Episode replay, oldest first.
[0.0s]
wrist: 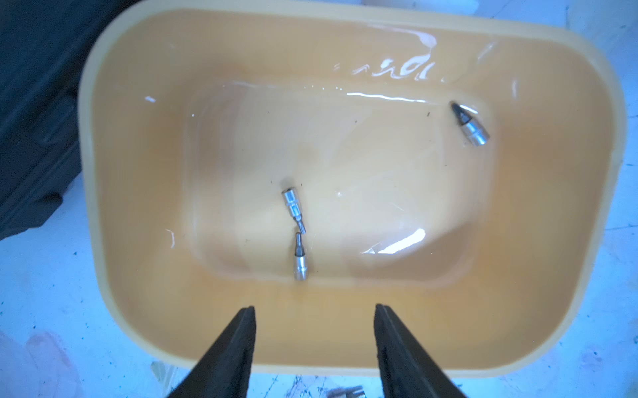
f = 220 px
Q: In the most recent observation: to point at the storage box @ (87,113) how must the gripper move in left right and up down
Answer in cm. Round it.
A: Left by 10 cm and up by 7 cm
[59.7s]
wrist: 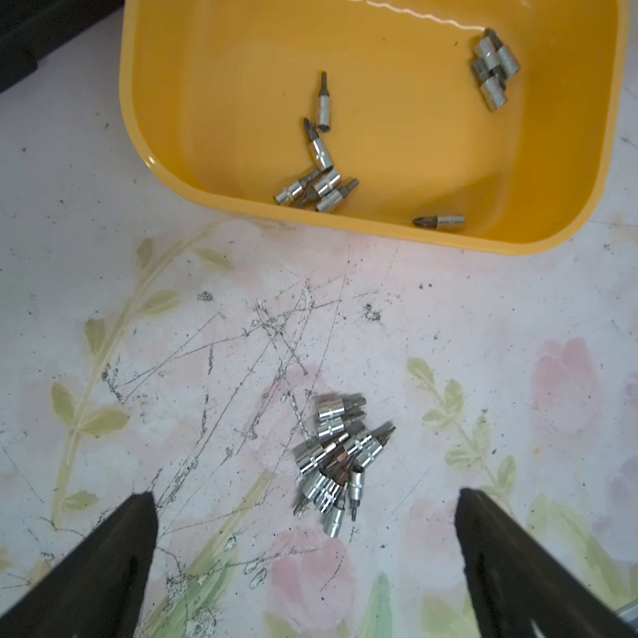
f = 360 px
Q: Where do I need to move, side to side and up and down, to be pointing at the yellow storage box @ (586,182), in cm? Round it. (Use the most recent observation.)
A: Right by 15 cm and up by 6 cm
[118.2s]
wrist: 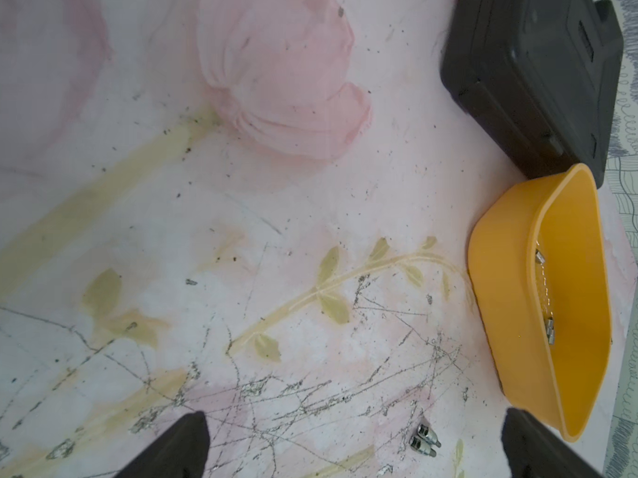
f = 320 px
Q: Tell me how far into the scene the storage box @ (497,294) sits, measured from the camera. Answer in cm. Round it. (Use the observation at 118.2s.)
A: 28 cm
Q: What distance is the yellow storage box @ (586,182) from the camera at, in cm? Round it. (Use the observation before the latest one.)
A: 19 cm
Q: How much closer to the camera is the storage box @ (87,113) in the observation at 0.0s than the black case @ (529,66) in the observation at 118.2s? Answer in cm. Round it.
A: 13 cm
